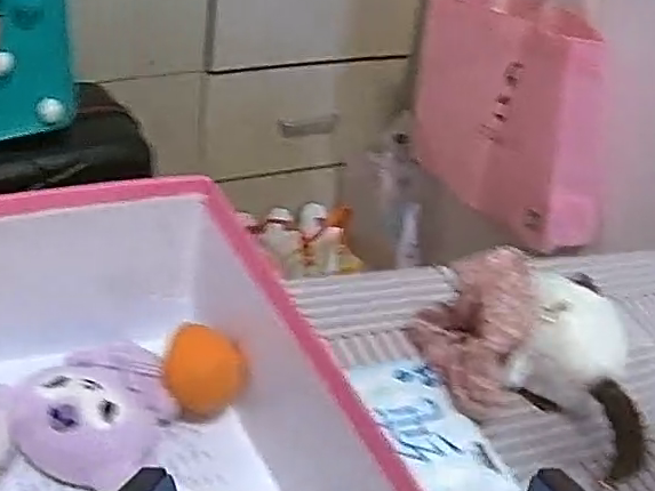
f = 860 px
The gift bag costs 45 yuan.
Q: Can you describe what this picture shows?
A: A pink-rimmed white box holds a purple plush toy and a round orange object, beside a striped surface with a white and dark brown furry-looking figure, a pinkish cloth and a white packet with blue markings, with a pink bag and pale drawers behind.
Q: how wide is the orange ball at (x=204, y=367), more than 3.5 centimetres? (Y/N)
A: Y.
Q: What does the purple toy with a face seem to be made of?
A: It seems to be made of soft plush fabric.
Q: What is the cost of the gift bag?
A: 45 yuan
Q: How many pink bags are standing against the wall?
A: Just one
